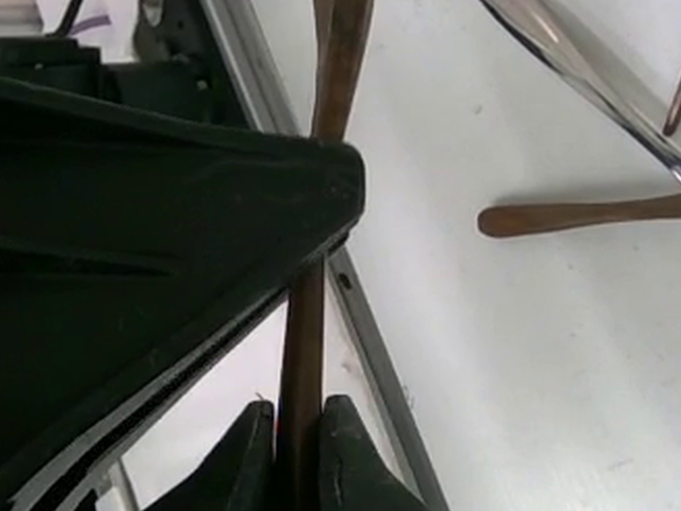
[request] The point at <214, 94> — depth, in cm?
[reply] The point at <214, 94> sits about 47.9 cm away.
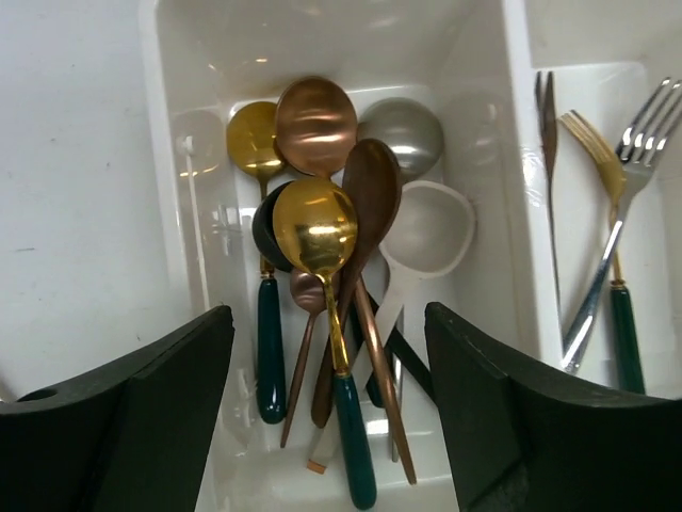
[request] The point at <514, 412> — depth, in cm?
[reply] The point at <514, 412> sits about 7.1 cm away.
